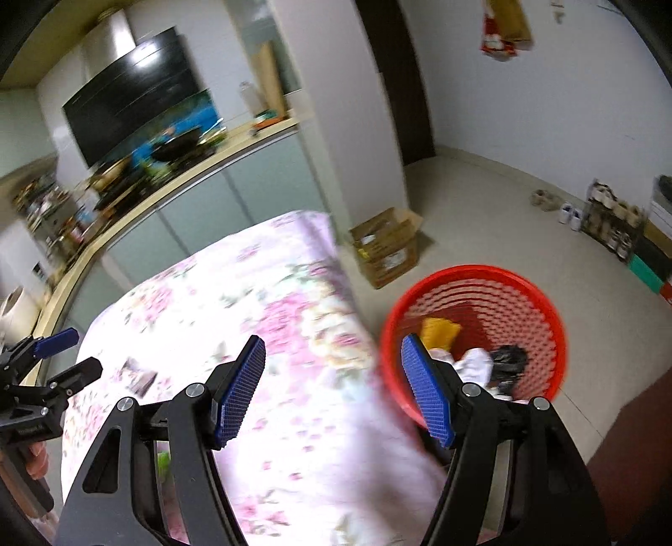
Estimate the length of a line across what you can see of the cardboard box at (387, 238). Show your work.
Actual size ≈ 29.9 cm
Edge pixels: (375, 216), (406, 271)
Apparent size = √((406 − 375)² + (271 − 216)²) = 63 px
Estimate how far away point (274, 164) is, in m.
1.112
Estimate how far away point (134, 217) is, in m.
0.920
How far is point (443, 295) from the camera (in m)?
0.313
